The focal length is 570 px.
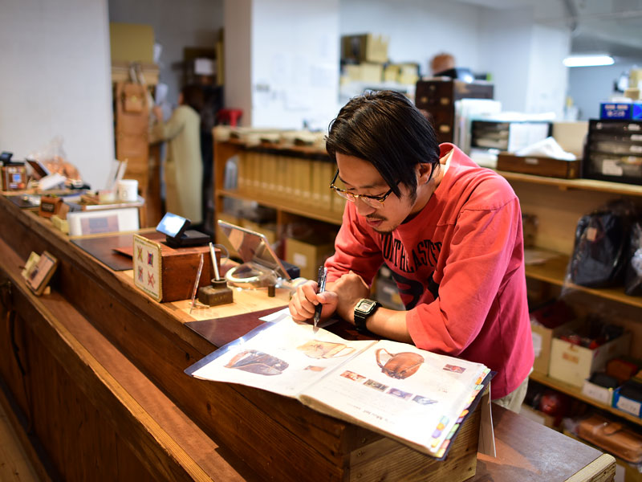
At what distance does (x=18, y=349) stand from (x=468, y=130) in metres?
2.70

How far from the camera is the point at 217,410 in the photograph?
126 centimetres

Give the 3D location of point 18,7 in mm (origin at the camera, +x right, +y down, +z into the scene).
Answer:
(-2523, -1947, 4738)

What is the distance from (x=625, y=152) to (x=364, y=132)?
77.8 inches

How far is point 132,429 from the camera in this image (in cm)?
141

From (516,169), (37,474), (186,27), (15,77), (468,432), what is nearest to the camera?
(468,432)

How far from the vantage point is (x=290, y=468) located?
3.35 ft

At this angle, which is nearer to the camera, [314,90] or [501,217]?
[501,217]

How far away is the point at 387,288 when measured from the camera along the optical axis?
365 cm

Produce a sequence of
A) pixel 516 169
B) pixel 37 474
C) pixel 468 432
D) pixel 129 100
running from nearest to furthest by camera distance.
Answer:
pixel 468 432 < pixel 37 474 < pixel 516 169 < pixel 129 100

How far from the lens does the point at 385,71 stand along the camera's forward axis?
23.2 ft

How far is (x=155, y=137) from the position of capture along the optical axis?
6.18m

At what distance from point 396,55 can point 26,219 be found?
6.18 metres

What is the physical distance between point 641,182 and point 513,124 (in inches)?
32.9

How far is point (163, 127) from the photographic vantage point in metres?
6.07

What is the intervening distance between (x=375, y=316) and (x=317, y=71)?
516 centimetres

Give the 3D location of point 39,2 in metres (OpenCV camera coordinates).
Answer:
(-2.39, -2.02, 4.82)

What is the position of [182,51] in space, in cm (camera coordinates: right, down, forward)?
(-175, -239, 718)

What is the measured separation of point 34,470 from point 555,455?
221 cm

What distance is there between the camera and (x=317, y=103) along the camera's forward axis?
604 cm

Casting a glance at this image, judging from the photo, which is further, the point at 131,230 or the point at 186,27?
the point at 186,27

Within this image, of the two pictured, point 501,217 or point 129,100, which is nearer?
point 501,217

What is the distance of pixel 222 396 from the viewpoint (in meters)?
1.23
